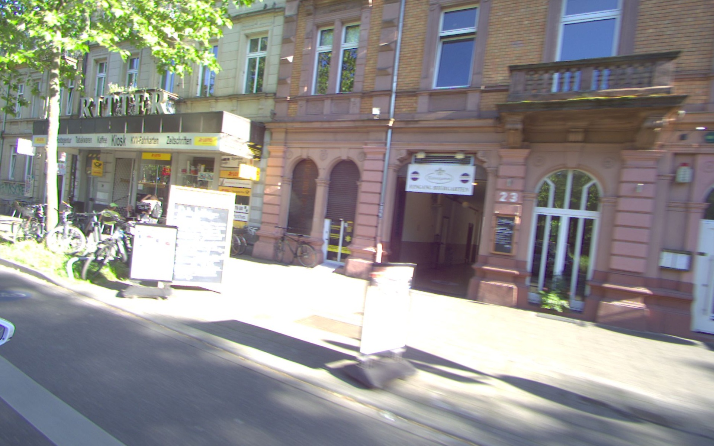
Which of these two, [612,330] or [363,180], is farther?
[363,180]

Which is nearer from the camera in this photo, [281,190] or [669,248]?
[669,248]

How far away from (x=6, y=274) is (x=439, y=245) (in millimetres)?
13958

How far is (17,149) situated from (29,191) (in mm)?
2239

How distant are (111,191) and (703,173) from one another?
2039cm

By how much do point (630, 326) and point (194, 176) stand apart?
15164 millimetres

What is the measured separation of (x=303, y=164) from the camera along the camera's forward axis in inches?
475

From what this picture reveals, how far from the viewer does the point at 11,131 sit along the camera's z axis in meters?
21.4

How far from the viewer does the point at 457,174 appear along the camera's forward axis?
32.4ft

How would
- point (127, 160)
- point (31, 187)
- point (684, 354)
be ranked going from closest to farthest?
point (684, 354)
point (127, 160)
point (31, 187)

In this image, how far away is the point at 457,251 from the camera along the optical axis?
20.5 metres

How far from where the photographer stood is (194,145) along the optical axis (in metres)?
11.5

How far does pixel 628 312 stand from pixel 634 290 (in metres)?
0.45

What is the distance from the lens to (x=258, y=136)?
485 inches

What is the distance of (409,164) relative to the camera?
10472mm

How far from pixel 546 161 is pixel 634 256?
2.69 m

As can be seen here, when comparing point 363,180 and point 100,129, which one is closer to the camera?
point 363,180

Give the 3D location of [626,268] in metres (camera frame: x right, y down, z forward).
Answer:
(5.72, 0.74, 7.83)

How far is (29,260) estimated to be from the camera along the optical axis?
7.08 m

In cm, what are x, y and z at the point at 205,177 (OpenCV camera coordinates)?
(-581, -201, 1387)

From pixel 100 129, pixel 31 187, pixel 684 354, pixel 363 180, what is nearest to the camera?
pixel 684 354

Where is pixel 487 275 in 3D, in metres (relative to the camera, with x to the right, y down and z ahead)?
(3.20, 1.02, 9.14)

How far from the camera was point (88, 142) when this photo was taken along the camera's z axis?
14184 mm
